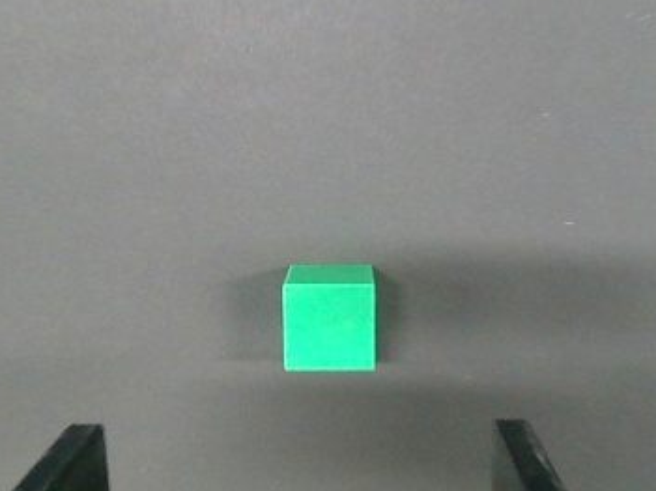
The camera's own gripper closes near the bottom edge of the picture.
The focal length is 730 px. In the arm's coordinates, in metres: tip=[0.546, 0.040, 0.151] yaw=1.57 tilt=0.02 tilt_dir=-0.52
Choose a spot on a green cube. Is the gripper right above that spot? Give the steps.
Green cube: at (328, 297)
Going straight down, the gripper lands at: (323, 336)
Gap right in the image ≈ 0.003 m
Gap up in the image ≈ 0.015 m
Image right, in the arm's axes = (cos(yaw), sin(yaw)) = (cos(1.57), sin(1.57)) = (0.001, 1.000)
Image up, in the arm's axes = (-sin(yaw), cos(yaw)) = (-1.000, 0.001)
Move = gap right · image right + gap up · image up = 0.003 · (0.001, 1.000) + 0.015 · (-1.000, 0.001) = (-0.015, 0.003) m
Goal = tip + move = (0.546, 0.040) + (-0.015, 0.003) = (0.531, 0.043) m
Length of the move = √((-0.015)² + 0.003²) = 0.015 m
Lined up (within 0.02 m)? 0.015 < 0.02, so yes
